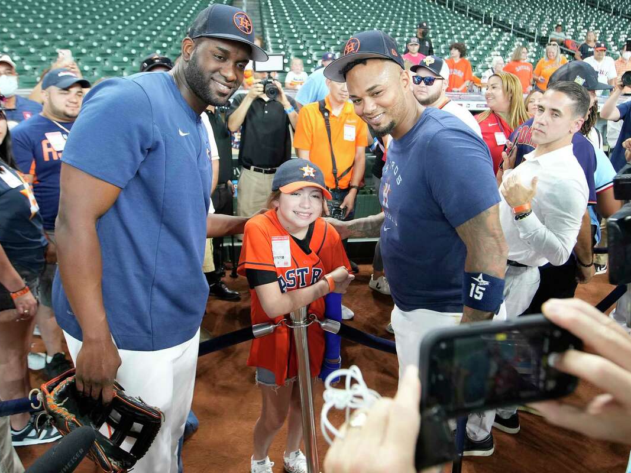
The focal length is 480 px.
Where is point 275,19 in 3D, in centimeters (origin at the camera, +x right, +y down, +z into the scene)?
(-134, -738, 1638)

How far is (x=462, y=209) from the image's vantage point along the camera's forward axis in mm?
1618

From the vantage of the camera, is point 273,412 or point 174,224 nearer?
point 174,224

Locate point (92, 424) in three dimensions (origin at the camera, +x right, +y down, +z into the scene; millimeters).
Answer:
(-730, 616, 1597)

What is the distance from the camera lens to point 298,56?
13.2 m

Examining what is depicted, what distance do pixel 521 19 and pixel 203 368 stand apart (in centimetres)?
1966

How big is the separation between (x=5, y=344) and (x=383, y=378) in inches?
96.1

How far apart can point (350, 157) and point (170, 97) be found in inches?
129

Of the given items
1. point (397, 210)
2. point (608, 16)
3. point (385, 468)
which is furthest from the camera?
point (608, 16)

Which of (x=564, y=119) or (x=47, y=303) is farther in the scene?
(x=47, y=303)

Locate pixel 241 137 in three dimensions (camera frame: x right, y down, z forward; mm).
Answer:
(-753, -1012, 4938)

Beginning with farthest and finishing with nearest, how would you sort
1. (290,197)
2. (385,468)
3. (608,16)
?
(608,16), (290,197), (385,468)

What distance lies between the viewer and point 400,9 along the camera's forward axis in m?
18.4

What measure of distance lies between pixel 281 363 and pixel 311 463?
47cm

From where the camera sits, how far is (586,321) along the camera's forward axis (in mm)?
613

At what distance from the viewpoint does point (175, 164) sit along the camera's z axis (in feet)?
5.20

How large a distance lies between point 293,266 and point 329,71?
91 cm

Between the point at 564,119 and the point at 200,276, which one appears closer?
the point at 200,276

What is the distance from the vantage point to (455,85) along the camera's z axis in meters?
9.89

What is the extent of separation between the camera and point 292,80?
950cm

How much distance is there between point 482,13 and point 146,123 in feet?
68.5

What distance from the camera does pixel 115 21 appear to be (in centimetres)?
1505

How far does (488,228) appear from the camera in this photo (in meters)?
1.60
